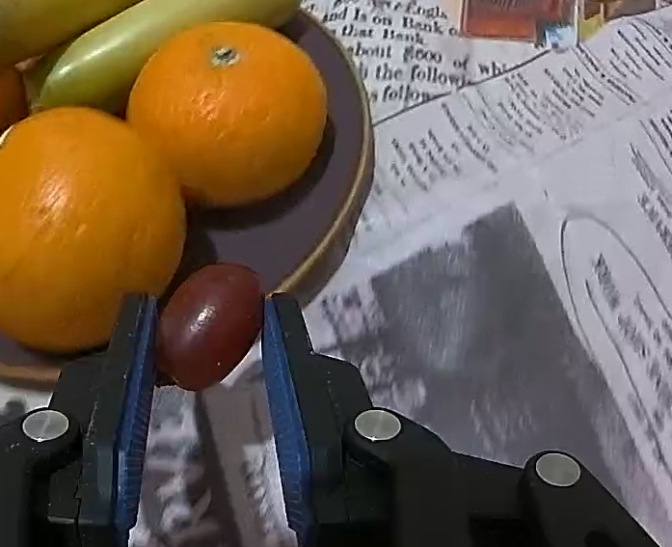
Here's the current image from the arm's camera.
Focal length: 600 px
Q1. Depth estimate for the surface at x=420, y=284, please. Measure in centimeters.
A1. 18.3 centimeters

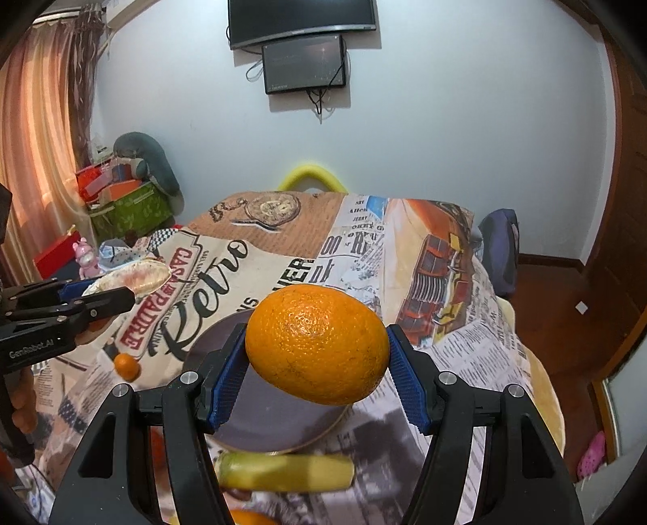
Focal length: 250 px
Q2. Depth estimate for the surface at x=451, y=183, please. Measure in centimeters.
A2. 114.2 centimeters

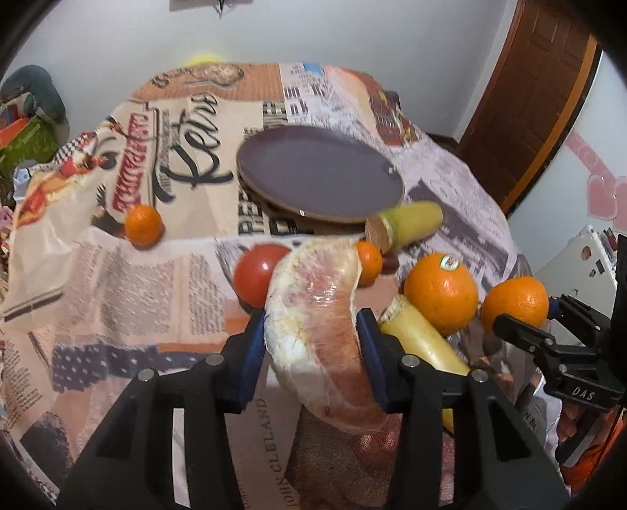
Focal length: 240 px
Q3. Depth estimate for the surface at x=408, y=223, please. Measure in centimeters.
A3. 19.7 centimeters

